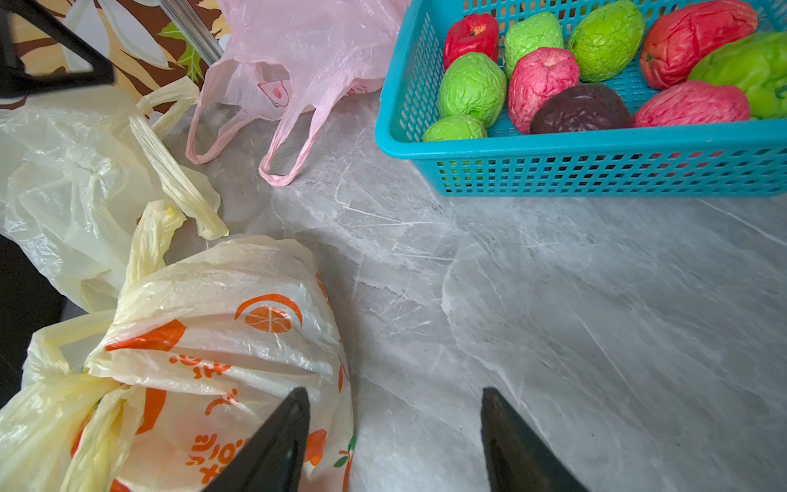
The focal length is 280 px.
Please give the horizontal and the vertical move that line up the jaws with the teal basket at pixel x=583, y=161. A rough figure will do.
144mm to the right; 48mm up
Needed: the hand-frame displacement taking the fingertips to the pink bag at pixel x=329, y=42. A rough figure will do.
85mm to the left; 148mm up; 369mm forward
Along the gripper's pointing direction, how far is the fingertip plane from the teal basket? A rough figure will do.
152mm
